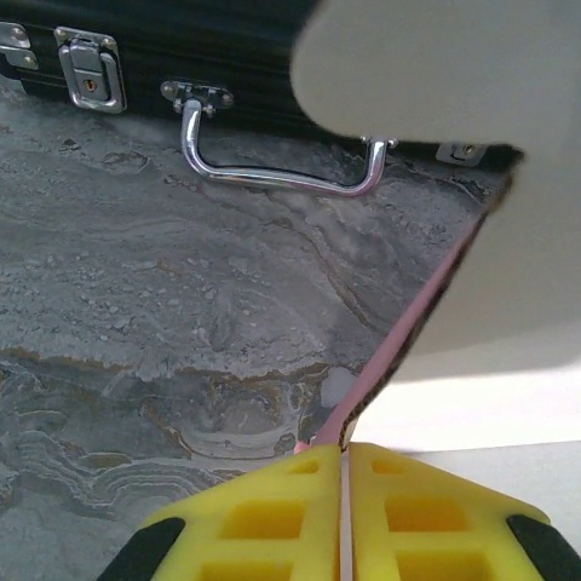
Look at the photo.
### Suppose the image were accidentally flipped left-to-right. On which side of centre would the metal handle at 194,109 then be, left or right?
Right

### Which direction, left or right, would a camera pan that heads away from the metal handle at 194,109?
Right

